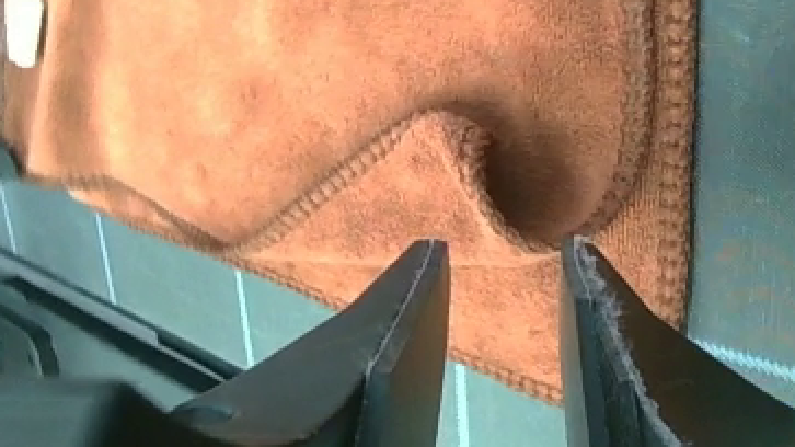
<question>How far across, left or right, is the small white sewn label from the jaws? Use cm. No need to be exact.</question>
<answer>left by 19 centimetres</answer>
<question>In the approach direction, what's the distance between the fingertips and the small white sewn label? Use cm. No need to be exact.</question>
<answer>18 centimetres</answer>
